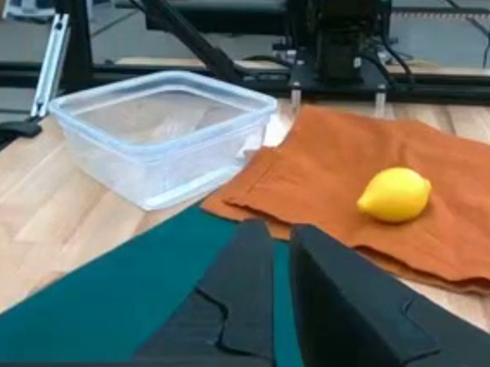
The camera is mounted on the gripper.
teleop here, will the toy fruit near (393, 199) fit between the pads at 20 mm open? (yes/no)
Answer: no
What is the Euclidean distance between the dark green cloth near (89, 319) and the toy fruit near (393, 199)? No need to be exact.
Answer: I get 243 mm.
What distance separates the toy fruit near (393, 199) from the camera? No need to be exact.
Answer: It's 436 mm away.
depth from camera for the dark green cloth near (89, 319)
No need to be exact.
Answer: Approximately 351 mm.
